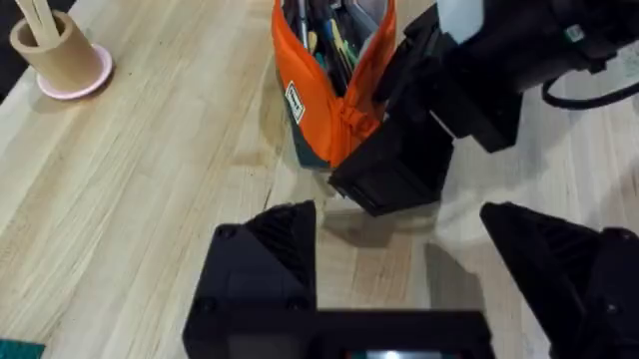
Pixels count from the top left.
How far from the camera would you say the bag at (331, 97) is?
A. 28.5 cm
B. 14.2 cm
A.

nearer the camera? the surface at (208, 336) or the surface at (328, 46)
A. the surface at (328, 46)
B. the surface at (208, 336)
B.

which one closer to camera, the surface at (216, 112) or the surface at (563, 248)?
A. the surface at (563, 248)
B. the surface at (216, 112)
A.

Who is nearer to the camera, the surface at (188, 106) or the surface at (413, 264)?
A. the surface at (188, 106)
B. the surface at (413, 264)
B.

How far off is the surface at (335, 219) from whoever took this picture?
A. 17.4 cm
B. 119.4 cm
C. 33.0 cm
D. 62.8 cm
C.

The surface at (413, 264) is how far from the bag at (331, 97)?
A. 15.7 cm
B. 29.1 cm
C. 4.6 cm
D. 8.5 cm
A.

